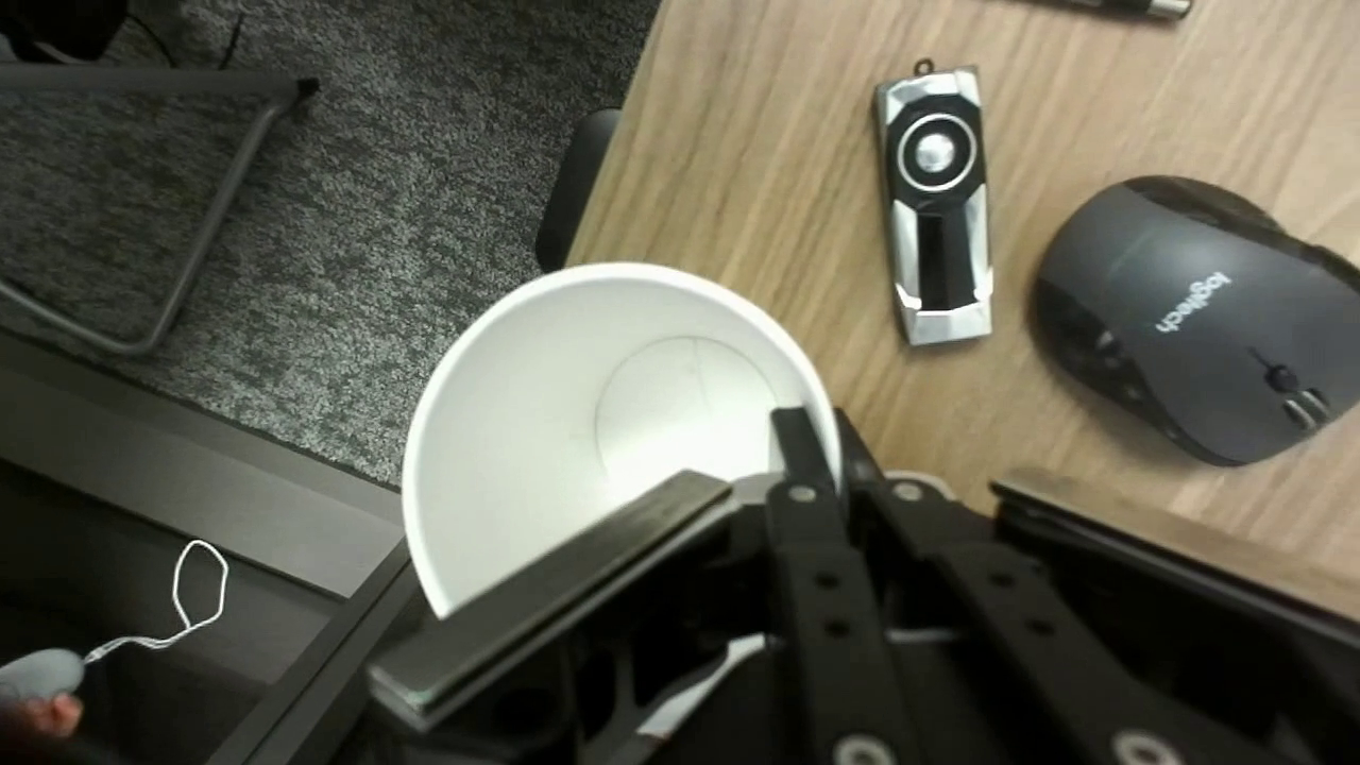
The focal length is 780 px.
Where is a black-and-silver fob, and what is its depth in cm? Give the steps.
Location: (940, 244)
Endpoints: (888, 206), (986, 197)
Size in pixels = √((986 - 888)² + (206 - 197)²) = 98 px
Real size ≈ 2.8 cm
Distance from the camera = focal length × real size / size in pixels = 780 × 2.8 / 98 = 22.3 cm
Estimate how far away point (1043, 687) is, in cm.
8.0
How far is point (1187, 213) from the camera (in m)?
0.212
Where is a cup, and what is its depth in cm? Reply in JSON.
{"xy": [510, 414], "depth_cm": 19.6}
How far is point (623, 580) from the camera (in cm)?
10.3
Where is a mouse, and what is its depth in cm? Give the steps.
Location: (1201, 320)
Endpoints: (1146, 421), (1265, 218)
Size in pixels = √((1265 - 1146)² + (421 - 218)²) = 235 px
Real size ≈ 6.2 cm
Distance from the camera = focal length × real size / size in pixels = 780 × 6.2 / 235 = 20.6 cm
